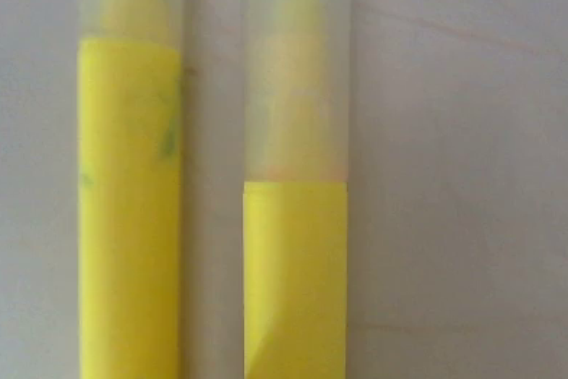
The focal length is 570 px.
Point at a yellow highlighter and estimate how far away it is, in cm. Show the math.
Position in the image: (130, 68)
Edges: (79, 198), (179, 199)
Span in the image = √((179 - 79)² + (199 - 198)²) = 100 px
Physical span ≈ 1.5 cm
Depth = focal length · physical span / span in the image = 570 · 1.5 / 100 = 8.6 cm
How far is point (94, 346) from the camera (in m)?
0.087
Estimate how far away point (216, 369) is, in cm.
9.4
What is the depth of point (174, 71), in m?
0.086
